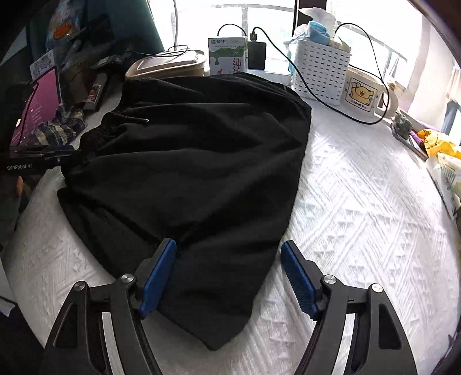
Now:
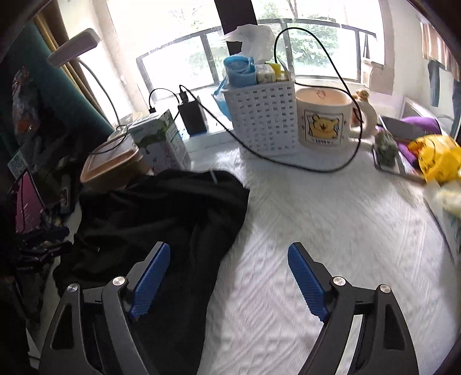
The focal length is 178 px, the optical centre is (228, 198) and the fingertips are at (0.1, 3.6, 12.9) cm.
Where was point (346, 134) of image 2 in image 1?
[375, 107]
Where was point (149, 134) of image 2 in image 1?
[227, 48]
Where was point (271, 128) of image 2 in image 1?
[326, 79]
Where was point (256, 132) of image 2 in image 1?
[314, 78]
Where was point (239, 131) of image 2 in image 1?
[302, 72]
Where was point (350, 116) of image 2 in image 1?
[380, 96]
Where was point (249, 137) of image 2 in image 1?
[308, 79]
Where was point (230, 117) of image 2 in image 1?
[296, 61]
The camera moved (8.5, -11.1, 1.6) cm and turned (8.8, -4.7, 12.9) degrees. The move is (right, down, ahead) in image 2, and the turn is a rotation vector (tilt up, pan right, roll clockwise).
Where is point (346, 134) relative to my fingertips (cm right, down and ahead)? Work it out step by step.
Match in image 1: (375, 107)
Lens distortion: too large to triangulate
Depth by eye ~ 21.3 cm
Right of the camera ~ 17.8 cm
Down from the camera ~ -9.6 cm
From the fingertips = (right, down, depth) - fingertips = (17.8, -9.6, 21.3) - (0.1, 3.6, 12.9) = (17.7, -13.2, 8.4) cm
Between the fingers? no
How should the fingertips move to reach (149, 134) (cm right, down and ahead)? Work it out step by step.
Match in image 1: (227, 48)
Lens distortion: large, but it has little effect on this depth
Corrected for the turn = (227, 48) rotated by (-8.8, 4.7, -12.9) degrees = (214, 92)
Parallax in x = 214 - 149 = 65 px
Pixels from centre = 214 - 228 = -14 px
Depth = (focal length * move right - pixels from centre * move ahead) / parallax = (178 * 8.5 - (-14) * 1.6) / 65 = (1513 - (-22.4)) / 65 = 1535.4 / 65 = 23.6 cm
Right of the camera ~ -12.0 cm
Down from the camera ~ -9.4 cm
From the fingertips = (right, down, depth) - fingertips = (-12.0, -9.4, 23.6) - (0.1, 3.6, 12.9) = (-12.1, -13.0, 10.7) cm
Between the fingers? no
